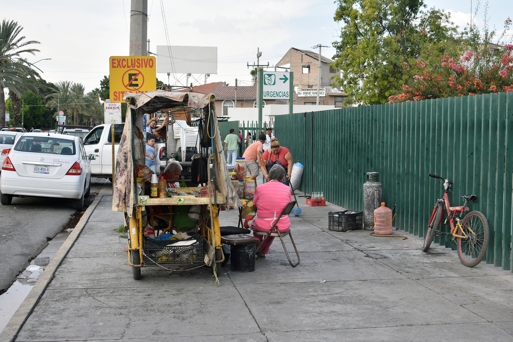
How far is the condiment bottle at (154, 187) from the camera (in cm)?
637.9
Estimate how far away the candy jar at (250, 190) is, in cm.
800.8
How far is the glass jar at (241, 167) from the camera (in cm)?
785.9
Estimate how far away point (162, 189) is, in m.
6.488
